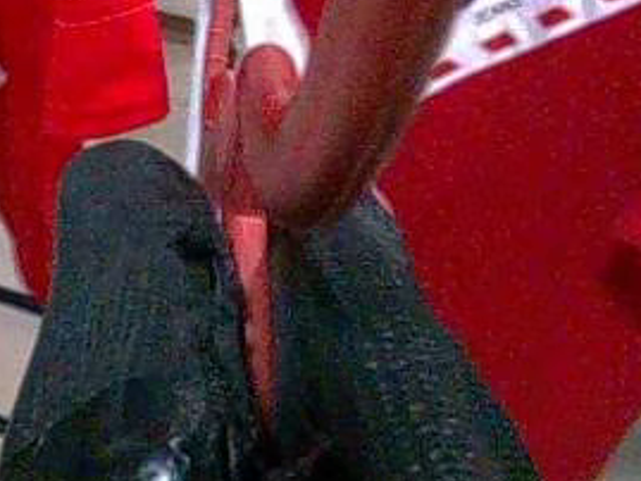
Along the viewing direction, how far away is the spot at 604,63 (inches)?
about 21.1in
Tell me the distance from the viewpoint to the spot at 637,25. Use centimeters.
about 51.2cm
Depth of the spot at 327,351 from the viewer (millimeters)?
about 68mm
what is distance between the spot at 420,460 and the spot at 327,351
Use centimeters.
about 1.0cm
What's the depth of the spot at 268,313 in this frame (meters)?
about 0.075m
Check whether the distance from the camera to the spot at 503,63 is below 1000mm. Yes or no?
yes
